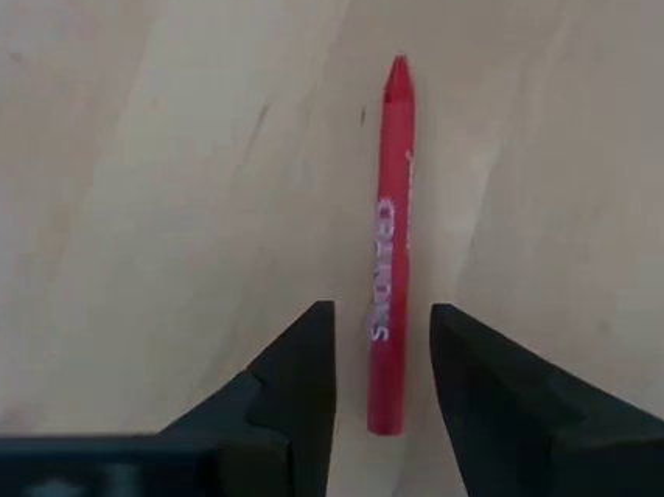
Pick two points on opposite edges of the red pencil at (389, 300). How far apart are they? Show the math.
Physical span ≈ 9.0 cm
Opposite edges: (384, 434), (399, 57)
Span in the image = √((399 - 384)² + (434 - 57)²) = 377 px
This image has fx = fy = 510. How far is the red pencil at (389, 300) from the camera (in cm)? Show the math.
Distance from the camera = focal length · physical span / span in the image = 510 · 9.0 / 377 = 12.2 cm
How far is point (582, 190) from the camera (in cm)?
12.0
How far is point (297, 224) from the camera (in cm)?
12.4
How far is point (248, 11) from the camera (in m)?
0.13
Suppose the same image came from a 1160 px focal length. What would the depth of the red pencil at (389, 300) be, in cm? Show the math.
Distance from the camera = focal length · physical span / span in the image = 1160 · 9.0 / 377 = 27.7 cm
